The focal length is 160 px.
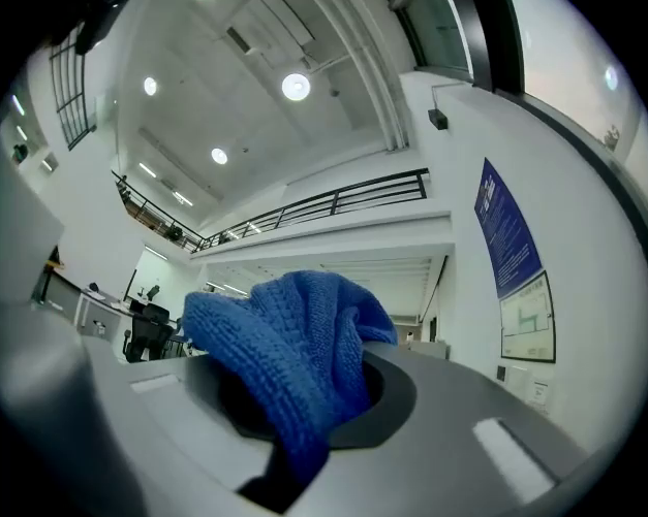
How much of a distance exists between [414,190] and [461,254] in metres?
1.210

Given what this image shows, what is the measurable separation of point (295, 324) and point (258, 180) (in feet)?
17.463

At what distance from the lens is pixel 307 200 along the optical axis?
2890 mm

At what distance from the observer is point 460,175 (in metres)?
0.699

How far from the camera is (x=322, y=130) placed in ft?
10.038

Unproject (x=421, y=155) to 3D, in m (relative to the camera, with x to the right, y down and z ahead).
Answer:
(1.609, -1.712, 2.059)

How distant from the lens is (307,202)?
9.409 ft

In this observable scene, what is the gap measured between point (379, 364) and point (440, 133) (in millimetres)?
1489

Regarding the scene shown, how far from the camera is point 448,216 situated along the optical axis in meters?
1.208

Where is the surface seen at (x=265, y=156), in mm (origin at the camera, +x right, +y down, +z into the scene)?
(-1613, -2800, 3680)

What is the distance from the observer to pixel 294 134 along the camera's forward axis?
3.182 m

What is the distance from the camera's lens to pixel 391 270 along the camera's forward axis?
239.6 centimetres

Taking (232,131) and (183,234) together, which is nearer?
(232,131)

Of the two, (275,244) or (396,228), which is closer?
(396,228)

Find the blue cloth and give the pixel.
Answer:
(287, 343)

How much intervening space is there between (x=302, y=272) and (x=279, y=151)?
4621 millimetres

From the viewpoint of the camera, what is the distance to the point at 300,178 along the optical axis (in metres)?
3.693

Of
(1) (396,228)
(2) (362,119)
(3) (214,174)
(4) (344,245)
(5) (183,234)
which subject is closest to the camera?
(1) (396,228)
